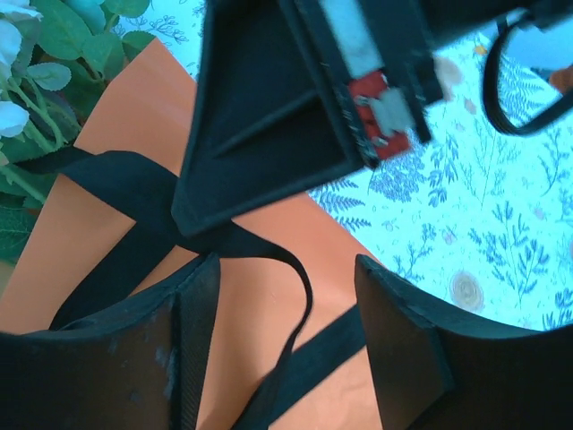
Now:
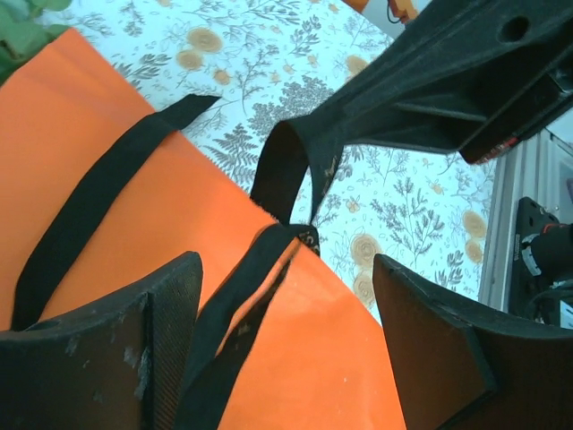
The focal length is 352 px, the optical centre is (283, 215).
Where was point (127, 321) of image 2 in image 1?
on the gripper
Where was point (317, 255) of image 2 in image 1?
hidden
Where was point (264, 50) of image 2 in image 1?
hidden
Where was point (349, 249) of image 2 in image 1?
[448, 289]
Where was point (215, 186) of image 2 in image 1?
[312, 225]
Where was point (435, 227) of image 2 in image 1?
[539, 261]
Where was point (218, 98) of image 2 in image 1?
hidden
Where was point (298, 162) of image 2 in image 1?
moved
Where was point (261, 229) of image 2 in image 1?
hidden
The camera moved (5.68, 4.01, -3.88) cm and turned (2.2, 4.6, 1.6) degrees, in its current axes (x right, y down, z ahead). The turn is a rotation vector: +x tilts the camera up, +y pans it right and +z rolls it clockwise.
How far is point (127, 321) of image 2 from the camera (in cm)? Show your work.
In image 1: it moves with the camera, so can't triangulate
Depth by eye ≈ 8.2 cm
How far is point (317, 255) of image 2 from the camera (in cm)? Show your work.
In image 1: hidden, so can't triangulate
Depth by eye ≈ 30.4 cm
